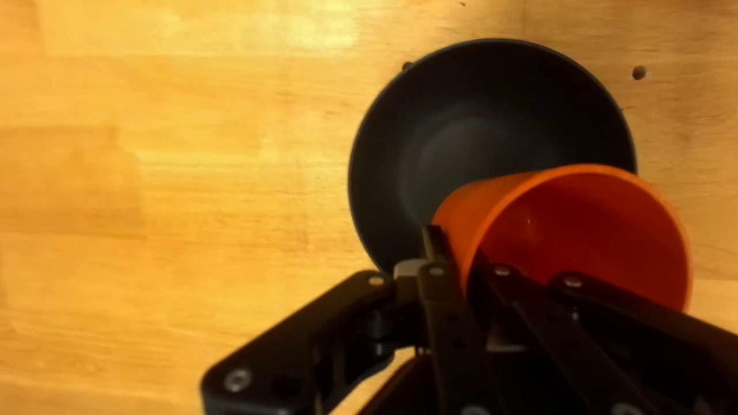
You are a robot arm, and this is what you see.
camera-nearest of the cup at pixel (582, 230) and the bowl at pixel (461, 144)	The cup
depth at the spot at (116, 166)	36.5 centimeters
the spot at (326, 159) depth from viewpoint	33.8 centimeters
the bowl at pixel (461, 144) to the cup at pixel (582, 230) straight line	14.3 centimeters
